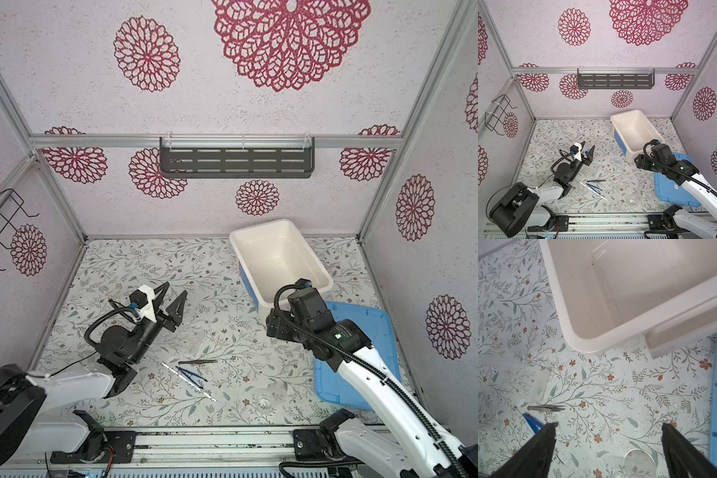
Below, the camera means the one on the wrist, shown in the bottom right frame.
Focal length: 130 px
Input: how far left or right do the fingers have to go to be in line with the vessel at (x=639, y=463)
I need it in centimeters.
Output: Close to 6.0cm right.
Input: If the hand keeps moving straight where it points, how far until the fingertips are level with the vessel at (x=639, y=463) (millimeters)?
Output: Estimated 76mm.
